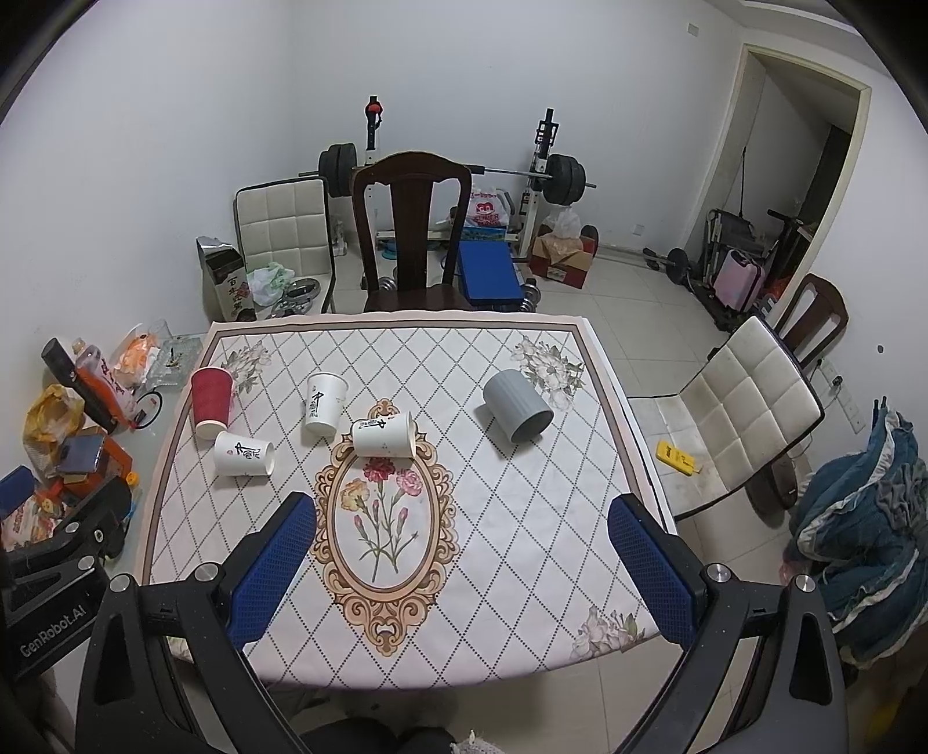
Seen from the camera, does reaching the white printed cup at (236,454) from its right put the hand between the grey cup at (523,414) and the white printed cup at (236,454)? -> Yes
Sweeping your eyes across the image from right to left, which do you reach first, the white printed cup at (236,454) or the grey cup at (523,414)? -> The grey cup
